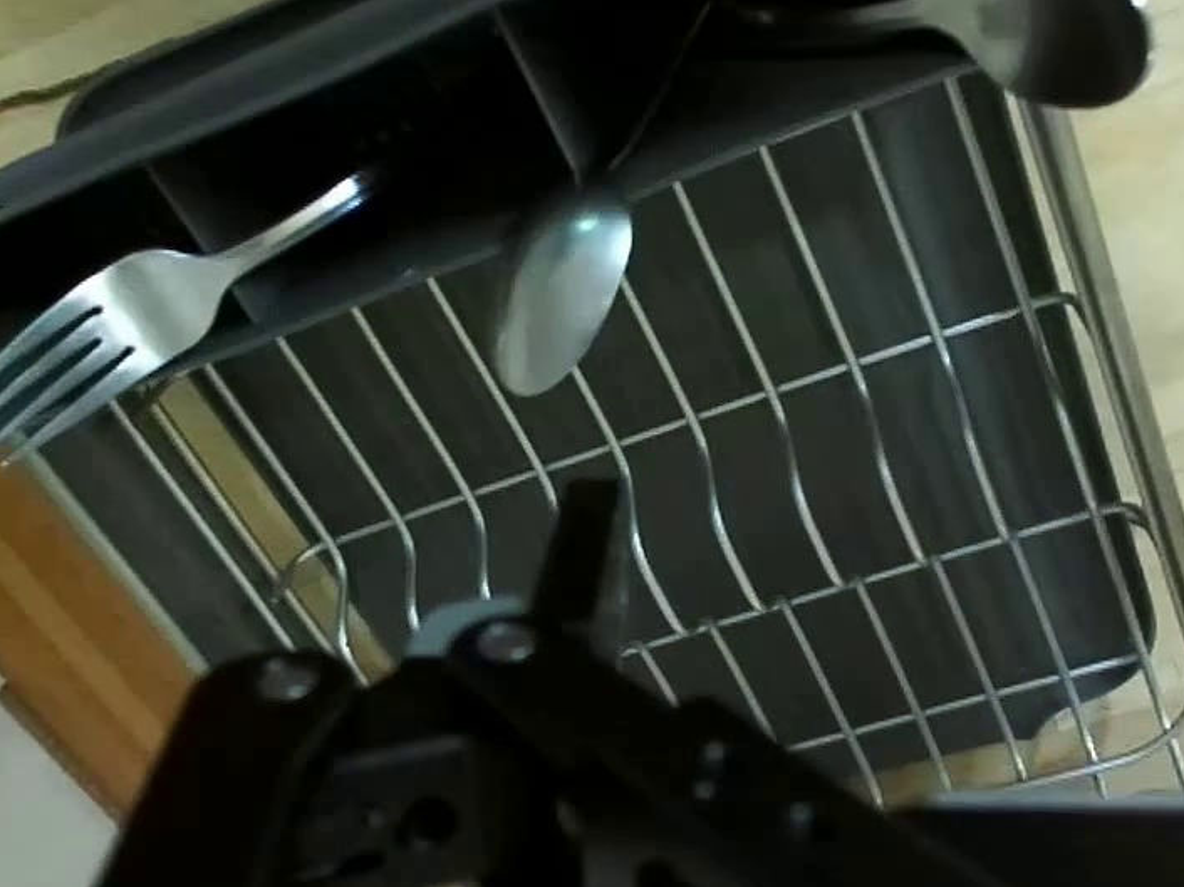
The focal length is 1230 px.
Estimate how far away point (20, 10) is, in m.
0.43
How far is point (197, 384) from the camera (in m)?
0.45
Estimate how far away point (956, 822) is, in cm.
9.2
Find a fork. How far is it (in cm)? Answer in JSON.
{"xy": [131, 316], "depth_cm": 30.0}
